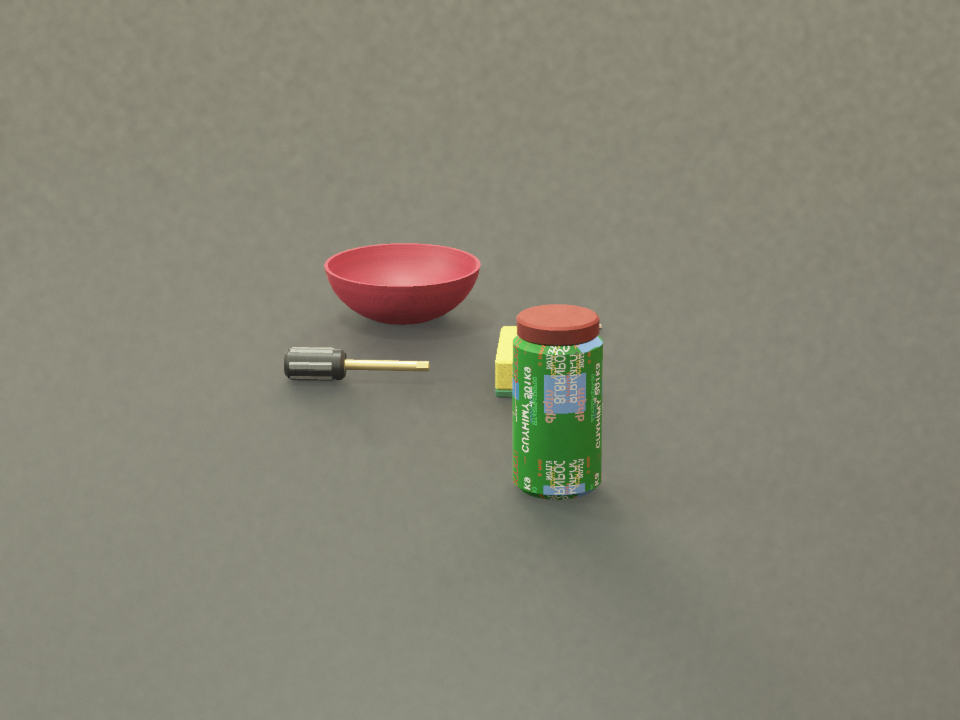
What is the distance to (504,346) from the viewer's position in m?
2.635

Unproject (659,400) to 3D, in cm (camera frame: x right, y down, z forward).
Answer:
(14.8, 3.3, 259.9)

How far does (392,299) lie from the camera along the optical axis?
275.7cm

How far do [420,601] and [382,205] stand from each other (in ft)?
3.468

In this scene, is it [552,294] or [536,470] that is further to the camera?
[552,294]

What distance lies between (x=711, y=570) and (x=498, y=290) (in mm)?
712

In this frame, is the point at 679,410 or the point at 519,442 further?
the point at 679,410

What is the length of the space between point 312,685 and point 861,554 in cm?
44.6

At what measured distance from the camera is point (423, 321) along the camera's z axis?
279.8cm

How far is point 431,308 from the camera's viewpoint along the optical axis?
2.773 meters

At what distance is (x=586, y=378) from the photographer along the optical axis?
92.45 inches

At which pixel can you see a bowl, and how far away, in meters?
[402, 280], 2.875 meters

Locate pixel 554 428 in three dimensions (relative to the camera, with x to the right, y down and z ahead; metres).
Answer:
(0.055, 0.051, 2.353)

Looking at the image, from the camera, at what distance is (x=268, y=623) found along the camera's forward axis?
2.148 m

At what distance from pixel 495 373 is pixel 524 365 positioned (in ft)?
0.835

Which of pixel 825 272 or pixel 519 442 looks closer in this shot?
pixel 519 442

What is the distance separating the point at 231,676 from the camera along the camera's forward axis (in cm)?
206.3

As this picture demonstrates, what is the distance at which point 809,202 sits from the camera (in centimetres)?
319.7
